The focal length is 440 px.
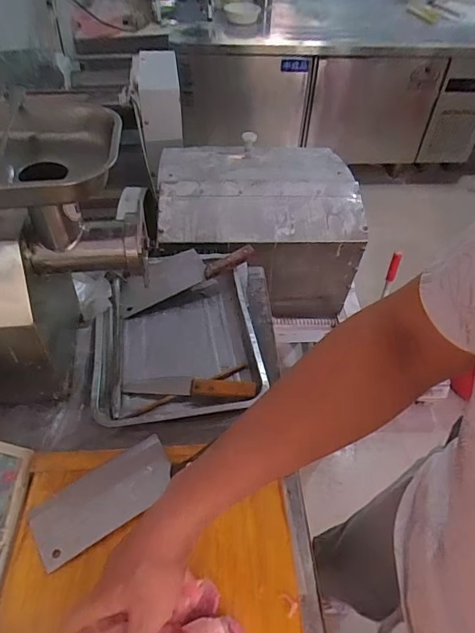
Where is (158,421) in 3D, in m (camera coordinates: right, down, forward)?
(-0.125, 0.167, 0.698)

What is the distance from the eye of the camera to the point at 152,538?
358 mm

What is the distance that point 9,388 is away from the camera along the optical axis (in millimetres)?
694

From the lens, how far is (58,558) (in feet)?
1.811

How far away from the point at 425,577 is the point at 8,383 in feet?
2.024

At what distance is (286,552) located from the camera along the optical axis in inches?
22.13

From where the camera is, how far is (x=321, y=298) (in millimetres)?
1343

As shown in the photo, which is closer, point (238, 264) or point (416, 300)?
point (416, 300)

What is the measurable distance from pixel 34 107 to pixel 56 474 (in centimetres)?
50.1

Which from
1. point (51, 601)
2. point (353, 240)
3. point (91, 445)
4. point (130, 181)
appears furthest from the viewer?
point (130, 181)

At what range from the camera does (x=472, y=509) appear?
13.25 inches

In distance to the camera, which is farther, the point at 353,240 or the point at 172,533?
the point at 353,240

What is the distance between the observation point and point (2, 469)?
0.621 metres

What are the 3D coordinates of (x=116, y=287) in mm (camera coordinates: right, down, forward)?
(-244, -59, 892)

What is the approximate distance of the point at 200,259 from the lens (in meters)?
0.973

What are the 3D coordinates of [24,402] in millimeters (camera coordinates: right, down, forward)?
(-351, 142, 727)

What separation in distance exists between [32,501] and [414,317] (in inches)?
21.98

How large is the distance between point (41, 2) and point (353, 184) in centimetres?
141.3

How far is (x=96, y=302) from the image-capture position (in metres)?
0.871

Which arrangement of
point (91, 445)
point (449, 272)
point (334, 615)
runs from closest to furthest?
point (449, 272)
point (91, 445)
point (334, 615)

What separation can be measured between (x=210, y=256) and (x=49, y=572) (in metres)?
0.659

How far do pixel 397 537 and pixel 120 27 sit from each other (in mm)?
2687
